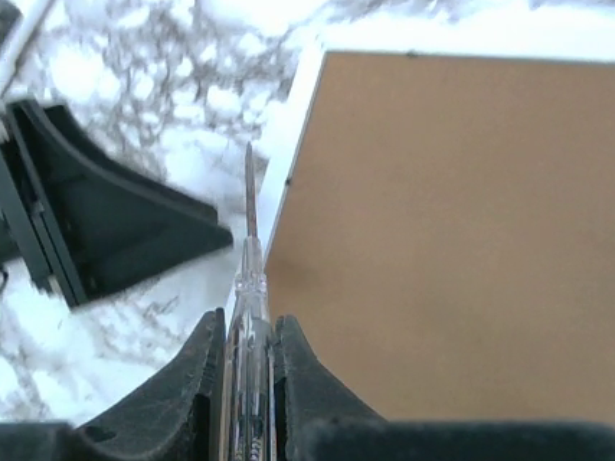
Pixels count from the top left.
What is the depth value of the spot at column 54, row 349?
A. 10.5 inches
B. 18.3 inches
B
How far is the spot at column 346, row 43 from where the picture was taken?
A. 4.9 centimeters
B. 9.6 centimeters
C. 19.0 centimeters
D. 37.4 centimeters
D
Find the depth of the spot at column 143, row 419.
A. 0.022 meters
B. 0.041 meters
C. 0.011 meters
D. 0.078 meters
D
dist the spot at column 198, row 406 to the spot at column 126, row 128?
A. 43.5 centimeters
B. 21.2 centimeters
A
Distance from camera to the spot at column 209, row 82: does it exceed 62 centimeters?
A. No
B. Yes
A
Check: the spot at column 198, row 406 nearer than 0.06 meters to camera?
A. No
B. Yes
A
